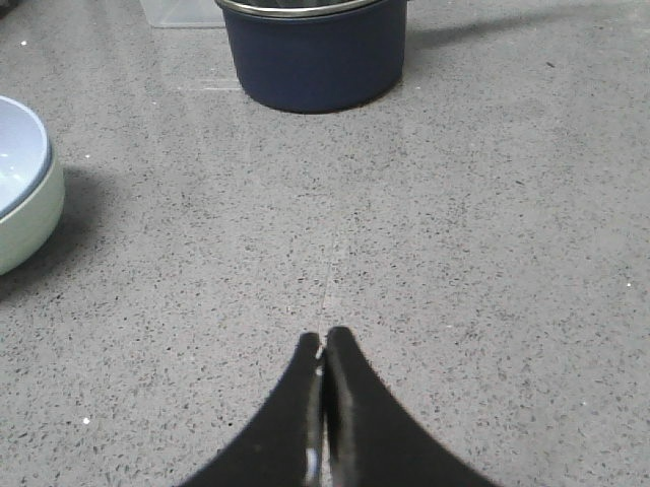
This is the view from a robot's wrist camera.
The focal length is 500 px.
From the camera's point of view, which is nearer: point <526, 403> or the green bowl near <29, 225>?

point <526, 403>

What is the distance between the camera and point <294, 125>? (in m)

0.423

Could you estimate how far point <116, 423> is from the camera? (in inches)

9.9

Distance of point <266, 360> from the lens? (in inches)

10.6

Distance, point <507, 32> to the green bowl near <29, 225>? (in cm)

46.0

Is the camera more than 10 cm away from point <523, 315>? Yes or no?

Yes

